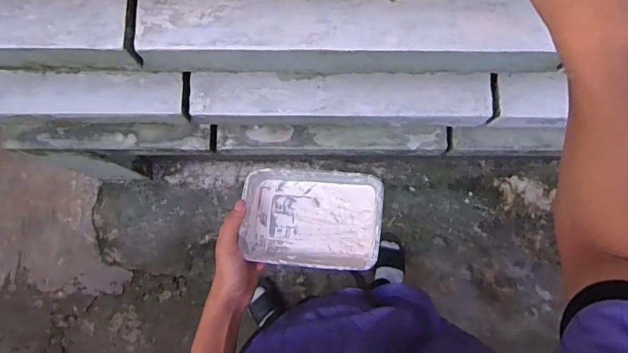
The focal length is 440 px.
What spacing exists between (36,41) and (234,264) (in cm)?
41.6

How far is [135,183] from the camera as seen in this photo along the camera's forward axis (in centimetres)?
160.1

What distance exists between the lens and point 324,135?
1144mm

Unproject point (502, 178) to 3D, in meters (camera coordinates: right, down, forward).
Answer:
(0.697, 0.009, 1.625)

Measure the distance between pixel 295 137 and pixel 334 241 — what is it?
0.631 meters

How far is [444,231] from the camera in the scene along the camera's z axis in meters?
1.613

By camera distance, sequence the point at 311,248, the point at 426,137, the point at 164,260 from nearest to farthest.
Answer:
1. the point at 311,248
2. the point at 426,137
3. the point at 164,260

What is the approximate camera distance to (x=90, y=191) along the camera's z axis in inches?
63.92

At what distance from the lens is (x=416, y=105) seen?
0.877m

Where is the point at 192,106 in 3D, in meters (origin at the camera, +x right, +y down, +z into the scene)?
(-0.241, -0.140, 0.874)

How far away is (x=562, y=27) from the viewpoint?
304 mm

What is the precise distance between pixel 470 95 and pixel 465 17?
29.4 cm

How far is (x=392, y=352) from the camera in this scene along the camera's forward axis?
50.1cm

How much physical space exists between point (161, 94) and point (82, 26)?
0.887 feet

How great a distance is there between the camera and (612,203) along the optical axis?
1.201ft

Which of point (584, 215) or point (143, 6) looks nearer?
point (584, 215)

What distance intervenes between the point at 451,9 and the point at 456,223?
113.5 cm

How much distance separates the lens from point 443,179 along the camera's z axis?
162.5 cm

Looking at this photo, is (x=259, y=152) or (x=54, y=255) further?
(x=54, y=255)

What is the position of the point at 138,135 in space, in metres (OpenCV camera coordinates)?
(-0.452, -0.105, 1.135)

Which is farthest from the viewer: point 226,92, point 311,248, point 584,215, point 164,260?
point 164,260

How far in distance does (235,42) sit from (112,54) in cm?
18.0
